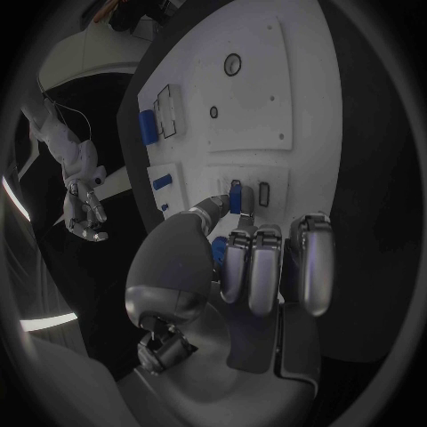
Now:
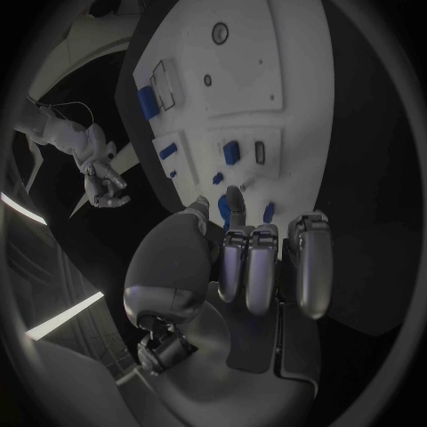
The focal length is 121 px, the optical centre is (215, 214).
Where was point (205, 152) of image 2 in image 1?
[203, 189]
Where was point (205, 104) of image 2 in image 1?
[208, 137]
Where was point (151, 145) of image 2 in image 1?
[145, 172]
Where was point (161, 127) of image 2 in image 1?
[158, 156]
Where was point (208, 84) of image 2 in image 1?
[214, 116]
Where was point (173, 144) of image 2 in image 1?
[169, 175]
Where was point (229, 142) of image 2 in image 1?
[230, 181]
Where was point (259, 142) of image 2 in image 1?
[264, 183]
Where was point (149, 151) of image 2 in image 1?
[142, 178]
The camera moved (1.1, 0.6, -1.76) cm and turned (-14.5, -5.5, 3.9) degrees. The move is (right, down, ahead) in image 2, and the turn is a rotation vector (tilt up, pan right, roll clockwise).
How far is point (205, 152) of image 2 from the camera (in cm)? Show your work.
Same point in image 1: (203, 189)
Lens distortion: too large to triangulate
Depth ≈ 20.9 cm
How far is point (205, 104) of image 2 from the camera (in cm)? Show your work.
Same point in image 1: (208, 137)
Lens distortion: too large to triangulate
Depth ≈ 14.1 cm
